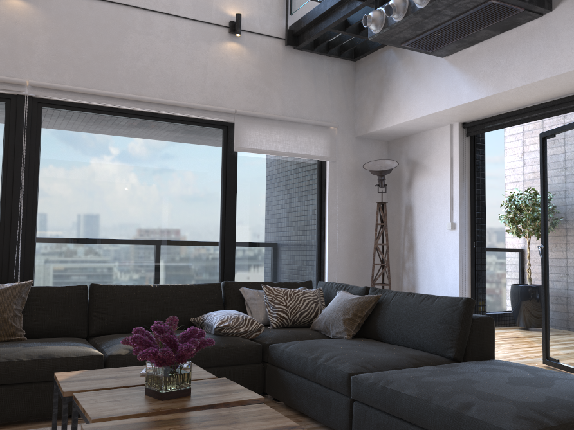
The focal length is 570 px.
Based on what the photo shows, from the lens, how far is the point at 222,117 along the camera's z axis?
4887mm

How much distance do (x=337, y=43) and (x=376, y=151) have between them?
1111mm

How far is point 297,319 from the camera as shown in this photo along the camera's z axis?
4107mm

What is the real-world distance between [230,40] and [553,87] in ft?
8.73

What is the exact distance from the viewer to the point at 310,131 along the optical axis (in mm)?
5275

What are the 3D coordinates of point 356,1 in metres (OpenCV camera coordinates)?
(0.53, -1.63, 4.33)

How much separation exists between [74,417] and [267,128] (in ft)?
10.8

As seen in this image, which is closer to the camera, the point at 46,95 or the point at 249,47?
the point at 46,95

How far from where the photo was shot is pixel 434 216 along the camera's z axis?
16.5ft

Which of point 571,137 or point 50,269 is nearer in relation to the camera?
point 50,269

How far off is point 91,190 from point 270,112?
1.68 meters

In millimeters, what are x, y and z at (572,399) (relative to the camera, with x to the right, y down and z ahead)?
(1108, 717, 2190)

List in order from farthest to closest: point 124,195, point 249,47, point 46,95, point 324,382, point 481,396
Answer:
1. point 249,47
2. point 124,195
3. point 46,95
4. point 324,382
5. point 481,396

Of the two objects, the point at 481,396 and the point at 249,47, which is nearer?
the point at 481,396

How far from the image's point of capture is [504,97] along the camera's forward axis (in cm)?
401

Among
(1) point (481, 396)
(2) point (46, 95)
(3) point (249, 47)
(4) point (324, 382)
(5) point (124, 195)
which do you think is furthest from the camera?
(3) point (249, 47)

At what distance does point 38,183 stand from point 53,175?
0.11m

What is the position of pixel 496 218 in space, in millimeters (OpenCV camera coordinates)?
(15291, 281, 41257)

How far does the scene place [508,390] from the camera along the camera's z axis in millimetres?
2296

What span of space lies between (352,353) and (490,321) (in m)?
0.81

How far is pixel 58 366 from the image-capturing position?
3.08 m

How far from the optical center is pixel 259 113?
501cm

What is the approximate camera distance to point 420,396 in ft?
7.65
